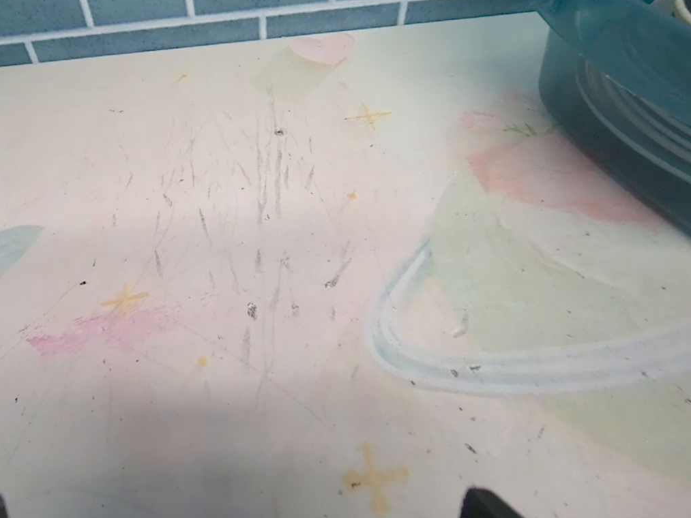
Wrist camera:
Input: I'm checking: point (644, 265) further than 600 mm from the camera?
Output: No
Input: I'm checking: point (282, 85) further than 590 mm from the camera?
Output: No
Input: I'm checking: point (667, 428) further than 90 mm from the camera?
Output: Yes
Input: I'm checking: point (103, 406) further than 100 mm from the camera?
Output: Yes
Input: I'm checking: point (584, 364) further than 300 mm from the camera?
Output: No
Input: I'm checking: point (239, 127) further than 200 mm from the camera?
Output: Yes
